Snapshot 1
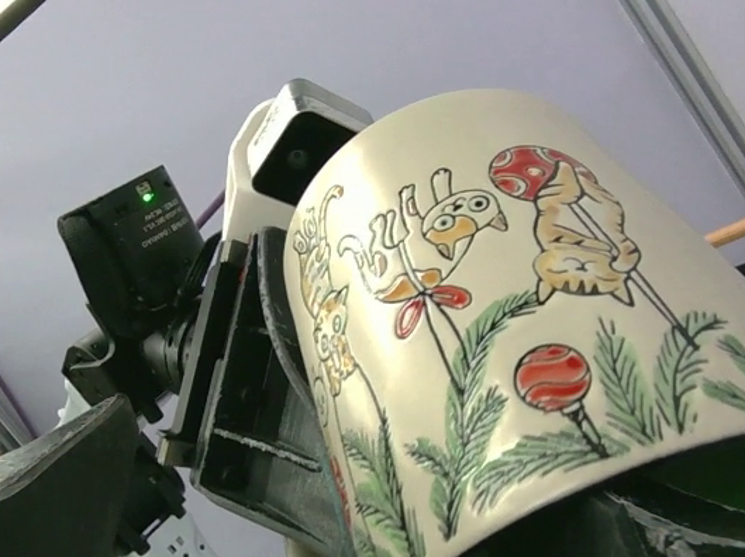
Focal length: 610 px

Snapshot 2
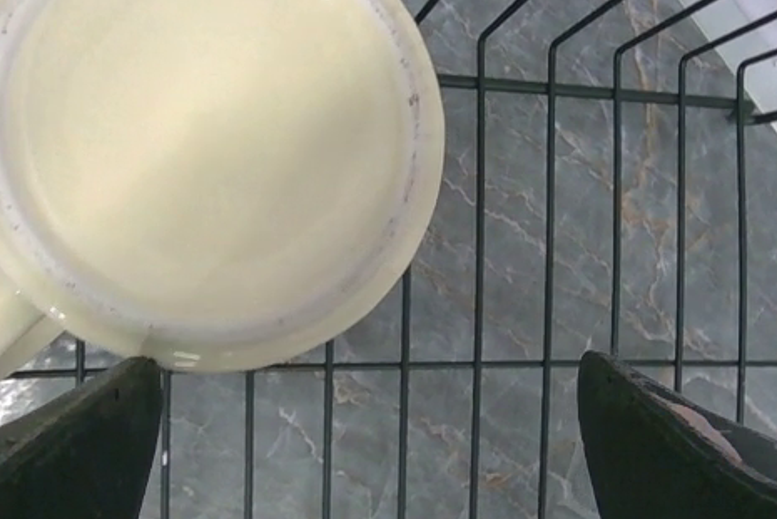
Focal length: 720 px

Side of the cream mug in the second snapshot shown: left.
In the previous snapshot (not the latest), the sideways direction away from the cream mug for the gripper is left.
